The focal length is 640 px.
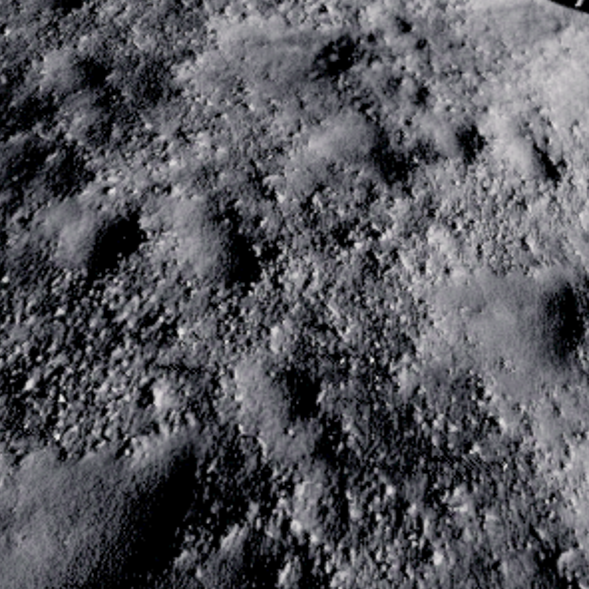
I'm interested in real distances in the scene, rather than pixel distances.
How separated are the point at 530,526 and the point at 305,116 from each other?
15.3 feet

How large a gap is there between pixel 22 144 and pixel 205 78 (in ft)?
6.72

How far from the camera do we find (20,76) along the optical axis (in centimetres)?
659

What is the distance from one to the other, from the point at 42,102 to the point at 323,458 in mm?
4413

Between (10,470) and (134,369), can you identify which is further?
(134,369)

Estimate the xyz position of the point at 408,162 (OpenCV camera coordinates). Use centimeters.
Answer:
(125, -142, 682)

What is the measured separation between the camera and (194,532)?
406 cm

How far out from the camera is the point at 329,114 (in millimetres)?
7052

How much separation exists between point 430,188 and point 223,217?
226 cm

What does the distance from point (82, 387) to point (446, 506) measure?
270cm

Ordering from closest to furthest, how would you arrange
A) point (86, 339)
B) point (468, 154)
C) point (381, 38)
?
point (86, 339) → point (468, 154) → point (381, 38)

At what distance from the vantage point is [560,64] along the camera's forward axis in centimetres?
896

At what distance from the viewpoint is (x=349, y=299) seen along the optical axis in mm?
5494

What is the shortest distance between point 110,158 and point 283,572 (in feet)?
13.0

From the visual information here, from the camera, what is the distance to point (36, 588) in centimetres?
374

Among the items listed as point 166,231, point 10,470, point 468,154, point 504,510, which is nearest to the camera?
point 10,470

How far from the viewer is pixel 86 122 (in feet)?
20.6

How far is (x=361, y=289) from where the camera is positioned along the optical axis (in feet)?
18.3

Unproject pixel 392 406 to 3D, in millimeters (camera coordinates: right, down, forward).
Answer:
(779, 878, 4877)

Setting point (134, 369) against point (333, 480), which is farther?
point (134, 369)

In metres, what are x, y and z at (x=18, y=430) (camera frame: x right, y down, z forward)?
(-1.79, 0.90, 4.32)

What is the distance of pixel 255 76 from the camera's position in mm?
7204

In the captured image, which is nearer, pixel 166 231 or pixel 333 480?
pixel 333 480
